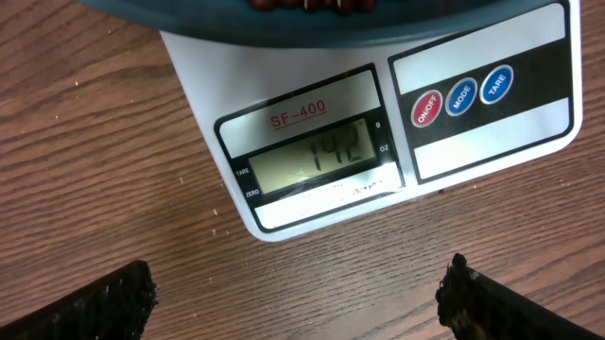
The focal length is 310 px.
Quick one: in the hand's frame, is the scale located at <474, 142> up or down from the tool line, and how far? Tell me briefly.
Move the gripper 1.0 inches up.
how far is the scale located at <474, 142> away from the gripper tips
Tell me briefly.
The gap is 3.7 inches.
